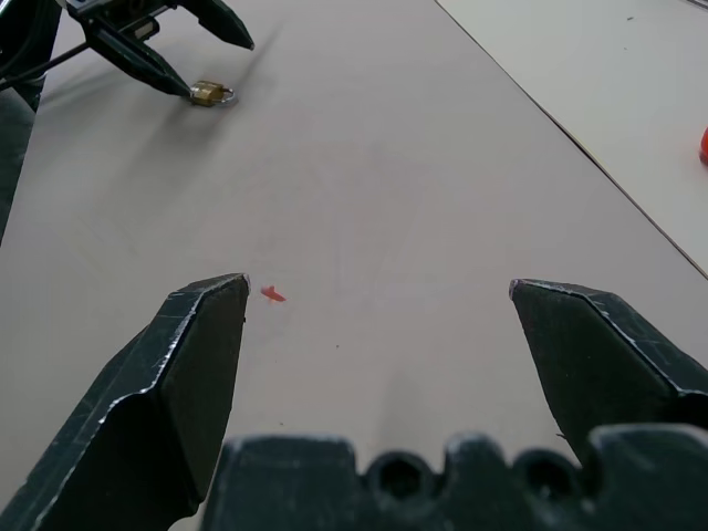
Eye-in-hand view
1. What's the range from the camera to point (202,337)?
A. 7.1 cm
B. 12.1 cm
A
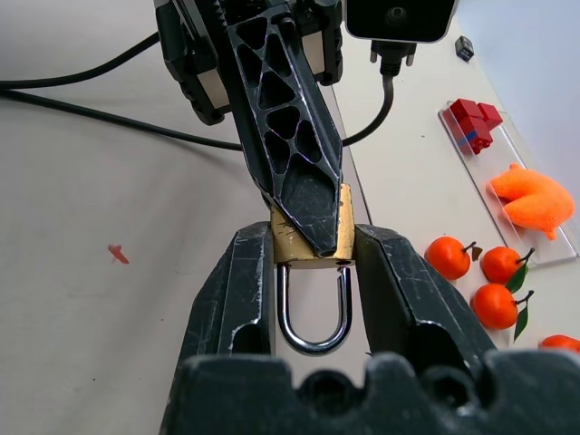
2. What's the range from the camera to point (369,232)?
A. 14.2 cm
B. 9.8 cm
B
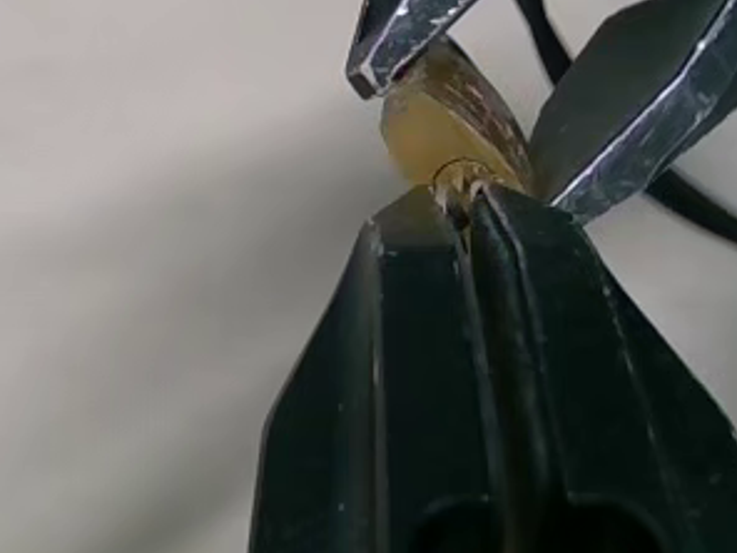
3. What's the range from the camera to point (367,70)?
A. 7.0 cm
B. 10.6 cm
B
